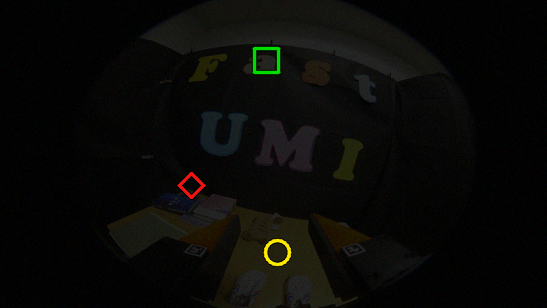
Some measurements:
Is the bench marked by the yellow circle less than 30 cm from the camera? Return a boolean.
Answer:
false
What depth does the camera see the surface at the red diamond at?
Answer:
approximately 100.4 cm
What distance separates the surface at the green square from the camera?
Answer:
approximately 76.2 cm
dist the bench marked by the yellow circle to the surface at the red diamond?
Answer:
approximately 92.0 cm
